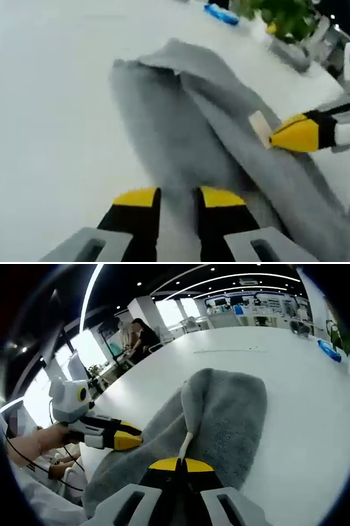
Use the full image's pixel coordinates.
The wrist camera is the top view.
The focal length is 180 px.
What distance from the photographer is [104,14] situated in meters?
0.36

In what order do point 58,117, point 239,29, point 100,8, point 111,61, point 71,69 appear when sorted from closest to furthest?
1. point 58,117
2. point 71,69
3. point 111,61
4. point 100,8
5. point 239,29

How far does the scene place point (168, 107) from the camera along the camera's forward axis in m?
0.17

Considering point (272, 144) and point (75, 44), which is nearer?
point (272, 144)

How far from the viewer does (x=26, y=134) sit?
4.79 inches

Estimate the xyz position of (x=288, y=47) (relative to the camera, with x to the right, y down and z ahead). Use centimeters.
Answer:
(42.8, -29.8, 51.9)

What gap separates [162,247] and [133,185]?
0.169 ft

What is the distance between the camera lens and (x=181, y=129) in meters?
0.16

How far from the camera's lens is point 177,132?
0.15m

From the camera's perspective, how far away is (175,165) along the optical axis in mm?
138

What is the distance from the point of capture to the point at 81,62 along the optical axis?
0.677 feet

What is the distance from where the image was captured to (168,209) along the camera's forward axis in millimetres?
124

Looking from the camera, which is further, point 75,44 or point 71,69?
point 75,44

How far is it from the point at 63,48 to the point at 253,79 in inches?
13.63

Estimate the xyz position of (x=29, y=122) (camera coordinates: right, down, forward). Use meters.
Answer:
(-0.138, -0.004, 0.129)

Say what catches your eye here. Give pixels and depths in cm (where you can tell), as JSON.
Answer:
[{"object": "white table", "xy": [6, 85]}, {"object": "green potted plant", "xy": [280, 6], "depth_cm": 44.8}]

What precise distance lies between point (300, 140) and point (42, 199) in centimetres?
21.7

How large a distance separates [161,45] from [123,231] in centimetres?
31.0
